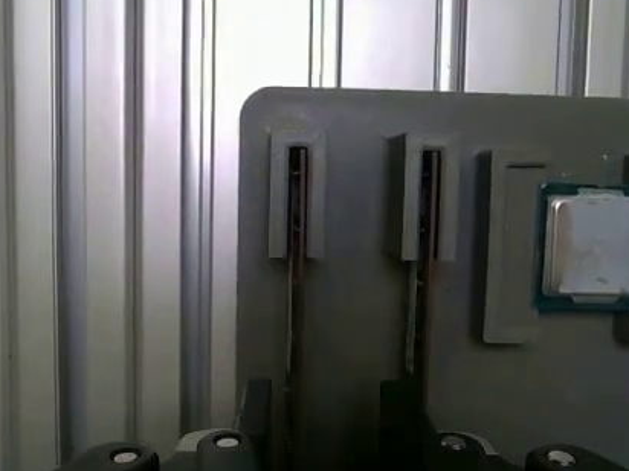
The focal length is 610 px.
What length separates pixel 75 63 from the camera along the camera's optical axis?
0.179 metres

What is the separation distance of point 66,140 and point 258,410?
0.103 metres

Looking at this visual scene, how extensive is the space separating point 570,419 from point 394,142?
0.104 meters

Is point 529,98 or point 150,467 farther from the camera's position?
point 529,98

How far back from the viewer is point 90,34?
0.588ft

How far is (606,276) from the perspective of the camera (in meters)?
0.179

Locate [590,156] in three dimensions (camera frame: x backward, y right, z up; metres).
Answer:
(-0.183, 0.082, 0.024)

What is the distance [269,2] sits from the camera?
0.183m

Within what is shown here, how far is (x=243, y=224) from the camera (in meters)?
0.180

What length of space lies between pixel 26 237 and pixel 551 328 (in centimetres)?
16.5

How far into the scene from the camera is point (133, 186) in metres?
0.183

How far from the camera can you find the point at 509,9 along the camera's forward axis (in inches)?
7.44

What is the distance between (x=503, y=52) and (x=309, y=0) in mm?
62

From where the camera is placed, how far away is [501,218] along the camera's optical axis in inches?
6.99

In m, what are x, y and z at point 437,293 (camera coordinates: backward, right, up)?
(-0.184, 0.037, -0.017)

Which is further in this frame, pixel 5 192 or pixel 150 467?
pixel 5 192

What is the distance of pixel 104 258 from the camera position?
184 millimetres

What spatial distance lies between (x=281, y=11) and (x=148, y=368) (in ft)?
0.388

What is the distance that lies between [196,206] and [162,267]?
0.022 meters

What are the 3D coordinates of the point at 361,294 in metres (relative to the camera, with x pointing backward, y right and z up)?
(-0.182, 0.014, -0.018)

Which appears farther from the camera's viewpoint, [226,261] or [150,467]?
[226,261]
